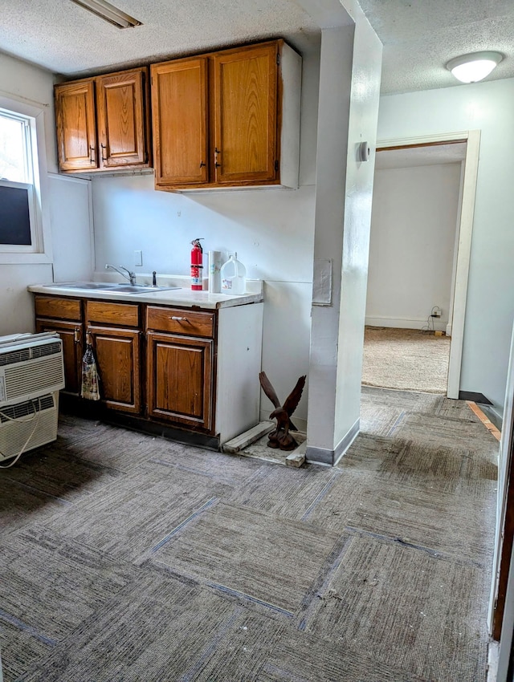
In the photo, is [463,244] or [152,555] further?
[463,244]

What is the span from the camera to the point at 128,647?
1428 millimetres

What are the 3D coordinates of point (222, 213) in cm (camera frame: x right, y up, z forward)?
(-24, 89, 328)

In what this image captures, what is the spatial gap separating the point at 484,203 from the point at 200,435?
269 centimetres

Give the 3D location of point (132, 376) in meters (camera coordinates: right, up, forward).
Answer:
(-0.80, -0.23, 3.04)

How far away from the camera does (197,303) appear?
2.69 metres

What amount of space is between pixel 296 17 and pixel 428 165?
456 centimetres

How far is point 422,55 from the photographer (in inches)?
114

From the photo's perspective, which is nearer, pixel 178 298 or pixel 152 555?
pixel 152 555

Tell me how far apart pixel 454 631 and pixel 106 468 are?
1824 mm

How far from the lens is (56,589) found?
166 centimetres

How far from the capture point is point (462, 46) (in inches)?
110

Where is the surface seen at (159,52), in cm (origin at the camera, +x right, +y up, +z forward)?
(-61, 181, 298)

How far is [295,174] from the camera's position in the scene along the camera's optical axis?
294 cm

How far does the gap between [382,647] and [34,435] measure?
7.25ft

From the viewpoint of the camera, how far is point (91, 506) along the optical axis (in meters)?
2.20

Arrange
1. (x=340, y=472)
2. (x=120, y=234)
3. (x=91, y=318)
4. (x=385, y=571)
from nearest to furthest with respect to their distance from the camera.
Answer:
(x=385, y=571) → (x=340, y=472) → (x=91, y=318) → (x=120, y=234)

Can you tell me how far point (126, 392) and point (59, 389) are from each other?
0.41m

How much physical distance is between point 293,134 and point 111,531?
2.38 meters

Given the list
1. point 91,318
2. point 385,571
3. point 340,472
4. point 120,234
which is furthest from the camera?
point 120,234

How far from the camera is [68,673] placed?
1.33 metres

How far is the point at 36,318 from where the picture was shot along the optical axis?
343 centimetres

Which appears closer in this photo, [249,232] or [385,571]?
[385,571]
